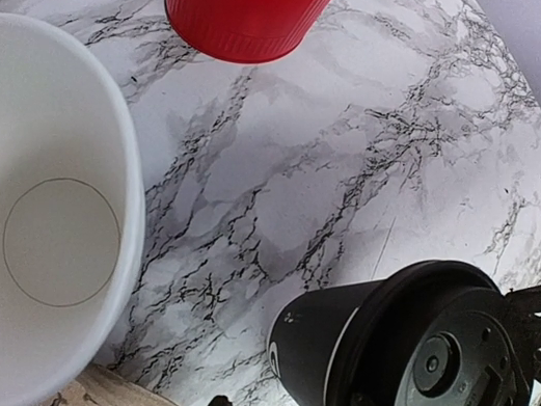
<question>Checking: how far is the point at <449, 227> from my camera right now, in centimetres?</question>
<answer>25.4</answer>
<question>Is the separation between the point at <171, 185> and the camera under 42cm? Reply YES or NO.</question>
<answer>YES</answer>
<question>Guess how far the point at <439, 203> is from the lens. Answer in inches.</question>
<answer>10.0</answer>
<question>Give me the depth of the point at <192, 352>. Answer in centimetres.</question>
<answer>17.6</answer>
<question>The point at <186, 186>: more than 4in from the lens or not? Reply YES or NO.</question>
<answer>YES</answer>
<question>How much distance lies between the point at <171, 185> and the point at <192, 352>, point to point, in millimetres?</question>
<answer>93</answer>
